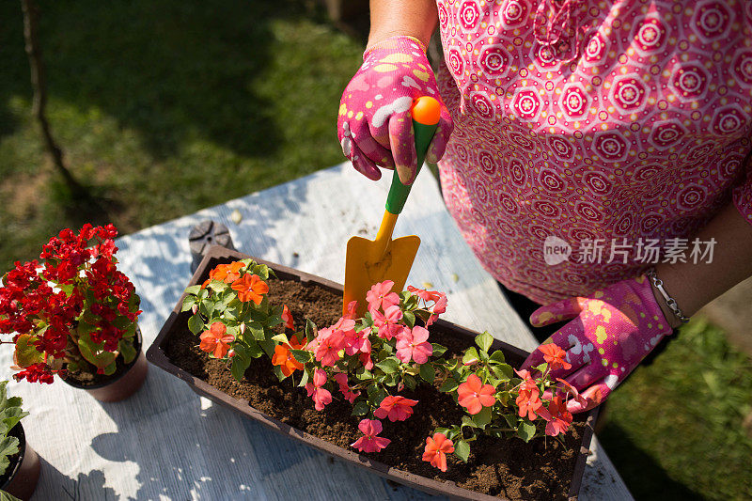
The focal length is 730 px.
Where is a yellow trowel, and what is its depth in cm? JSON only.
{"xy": [383, 246], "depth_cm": 76.6}
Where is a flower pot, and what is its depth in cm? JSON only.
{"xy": [118, 378], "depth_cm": 80.8}
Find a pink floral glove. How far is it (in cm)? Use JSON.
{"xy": [603, 337], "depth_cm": 72.9}
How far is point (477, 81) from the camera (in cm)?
68.2
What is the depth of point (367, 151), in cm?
72.8
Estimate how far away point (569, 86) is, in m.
0.63
